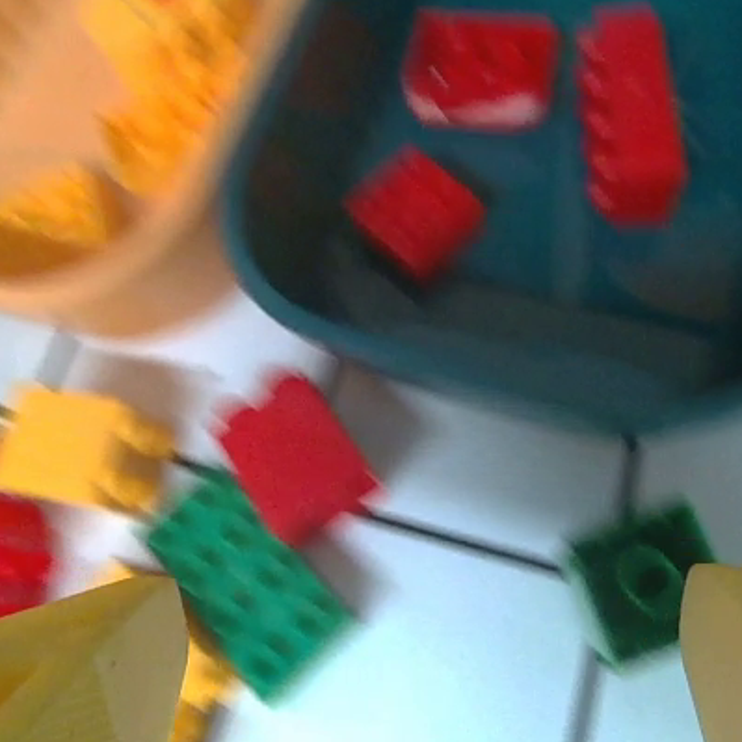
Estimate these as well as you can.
A gripper closing on the red block located at <298, 463> needs an opening of about three centimetres.
Straight-line distance, the small green brick located at <257, 597> to the red block located at <298, 463>: four centimetres.
End to end, the small green brick located at <257, 597> spans about six centimetres.
The width of the small green brick located at <257, 597> is three centimetres.
